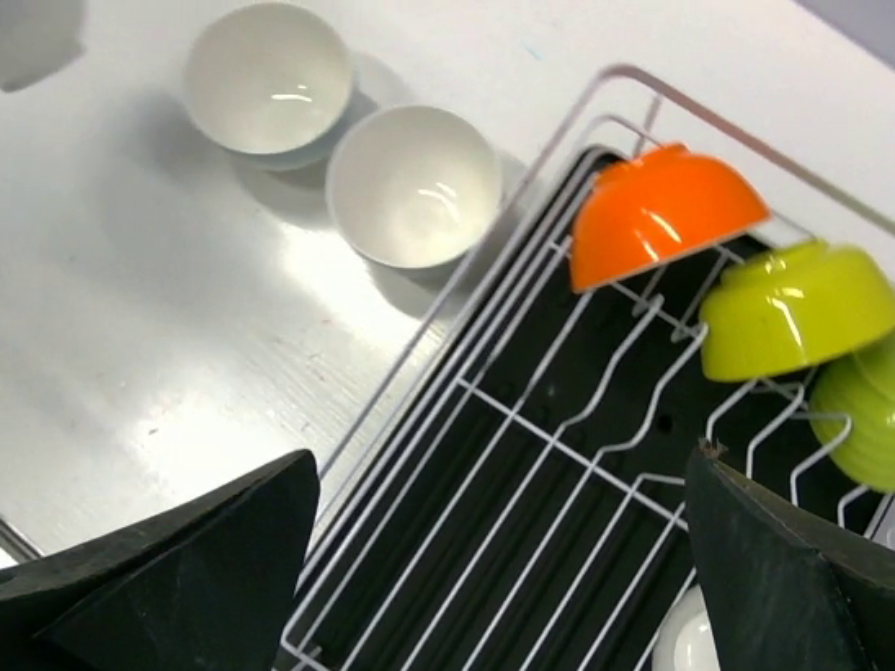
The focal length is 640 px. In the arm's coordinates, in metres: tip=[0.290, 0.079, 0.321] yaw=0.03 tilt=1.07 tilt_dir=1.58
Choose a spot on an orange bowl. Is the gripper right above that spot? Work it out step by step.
Orange bowl: pixel (662, 204)
Going straight down, the gripper lands at: (506, 495)
Error right in the picture ≈ 0.078 m
Error up in the picture ≈ 0.142 m
Picture right, in the arm's axes = (cos(yaw), sin(yaw)) = (cos(0.03), sin(0.03)) = (1.000, 0.030)
Picture up, in the arm's axes = (-sin(yaw), cos(yaw)) = (-0.030, 1.000)
Move = error right · picture right + error up · picture up = 0.078 · (1.000, 0.030) + 0.142 · (-0.030, 1.000) = (0.074, 0.144) m
Target = tip + move = (0.290, 0.079) + (0.074, 0.144) = (0.364, 0.223) m
Distance to move = √(0.074² + 0.144²) = 0.162 m
Lined up (within 0.02 m)? 0.162 ≥ 0.02, so no
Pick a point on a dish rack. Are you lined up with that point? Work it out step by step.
Dish rack: pixel (498, 567)
Going straight down, the gripper lands at: (506, 495)
Error right in the picture ≈ -0.005 m
Error up in the picture ≈ -0.043 m
Picture right, in the arm's axes = (cos(yaw), sin(yaw)) = (cos(0.03), sin(0.03)) = (1.000, 0.030)
Picture up, in the arm's axes = (-sin(yaw), cos(yaw)) = (-0.030, 1.000)
Move = error right · picture right + error up · picture up = -0.005 · (1.000, 0.030) + (-0.043) · (-0.030, 1.000) = (-0.004, -0.043) m
Target = tip + move = (0.290, 0.079) + (-0.004, -0.043) = (0.286, 0.036) m
Distance to move = √((-0.004)² + (-0.043)²) = 0.043 m
Lined up (within 0.02 m)? 0.043 ≥ 0.02, so no
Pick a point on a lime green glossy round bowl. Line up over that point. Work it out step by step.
Lime green glossy round bowl: pixel (799, 306)
Going straight down, the gripper lands at: (506, 495)
Error right in the picture ≈ 0.148 m
Error up in the picture ≈ 0.093 m
Picture right, in the arm's axes = (cos(yaw), sin(yaw)) = (cos(0.03), sin(0.03)) = (1.000, 0.030)
Picture up, in the arm's axes = (-sin(yaw), cos(yaw)) = (-0.030, 1.000)
Move = error right · picture right + error up · picture up = 0.148 · (1.000, 0.030) + 0.093 · (-0.030, 1.000) = (0.145, 0.097) m
Target = tip + move = (0.290, 0.079) + (0.145, 0.097) = (0.435, 0.176) m
Distance to move = √(0.145² + 0.097²) = 0.174 m
Lined up to begin with (within 0.02 m)? 0.174 ≥ 0.02, so no
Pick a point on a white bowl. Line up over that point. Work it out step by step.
White bowl: pixel (270, 80)
Going straight down, the gripper lands at: (506, 495)
Error right in the picture ≈ -0.178 m
Error up in the picture ≈ 0.305 m
Picture right, in the arm's axes = (cos(yaw), sin(yaw)) = (cos(0.03), sin(0.03)) = (1.000, 0.030)
Picture up, in the arm's axes = (-sin(yaw), cos(yaw)) = (-0.030, 1.000)
Move = error right · picture right + error up · picture up = -0.178 · (1.000, 0.030) + 0.305 · (-0.030, 1.000) = (-0.187, 0.300) m
Target = tip + move = (0.290, 0.079) + (-0.187, 0.300) = (0.103, 0.379) m
Distance to move = √((-0.187)² + 0.300²) = 0.354 m
Lined up to begin with (within 0.02 m)? 0.354 ≥ 0.02, so no
